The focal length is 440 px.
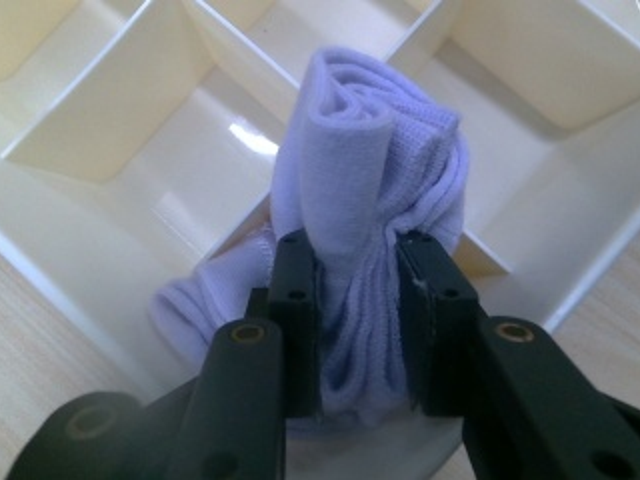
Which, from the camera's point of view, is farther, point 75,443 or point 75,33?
point 75,33

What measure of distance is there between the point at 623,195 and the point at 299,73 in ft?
0.354

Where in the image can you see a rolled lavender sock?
[373, 181]

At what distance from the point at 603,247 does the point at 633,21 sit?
12.3cm

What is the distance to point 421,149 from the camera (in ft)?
0.299

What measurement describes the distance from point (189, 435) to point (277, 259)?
4.3 cm

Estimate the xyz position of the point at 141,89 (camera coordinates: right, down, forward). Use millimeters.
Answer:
(-54, -46, 131)

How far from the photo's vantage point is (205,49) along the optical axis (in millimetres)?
143

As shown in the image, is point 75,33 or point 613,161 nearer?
point 613,161

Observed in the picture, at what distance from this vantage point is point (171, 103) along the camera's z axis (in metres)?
0.149

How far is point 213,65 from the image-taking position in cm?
15.4

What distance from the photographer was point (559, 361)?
6.2 centimetres

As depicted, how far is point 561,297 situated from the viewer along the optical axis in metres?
0.075

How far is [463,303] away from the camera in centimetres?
7.3

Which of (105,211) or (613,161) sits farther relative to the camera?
(105,211)

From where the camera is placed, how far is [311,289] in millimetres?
77

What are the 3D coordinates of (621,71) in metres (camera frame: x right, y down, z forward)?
(0.080, -0.045, 0.115)

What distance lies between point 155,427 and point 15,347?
0.131m
